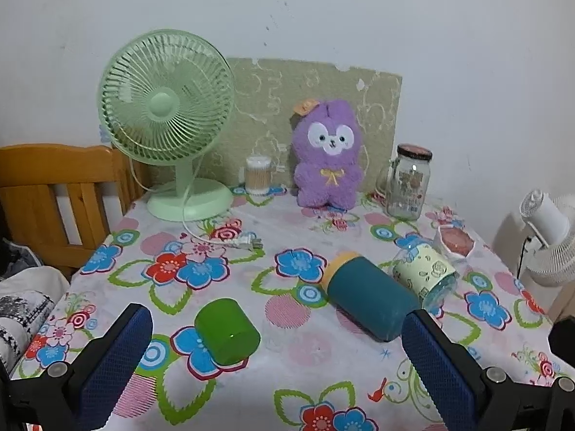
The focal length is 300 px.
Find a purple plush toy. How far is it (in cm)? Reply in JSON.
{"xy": [327, 137], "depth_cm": 54.9}
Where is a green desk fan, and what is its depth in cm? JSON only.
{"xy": [166, 91], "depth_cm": 36.9}
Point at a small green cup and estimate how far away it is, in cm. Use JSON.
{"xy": [231, 339], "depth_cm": 24.8}
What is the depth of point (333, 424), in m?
0.212
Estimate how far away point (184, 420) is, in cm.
20.8
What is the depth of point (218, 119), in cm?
43.3
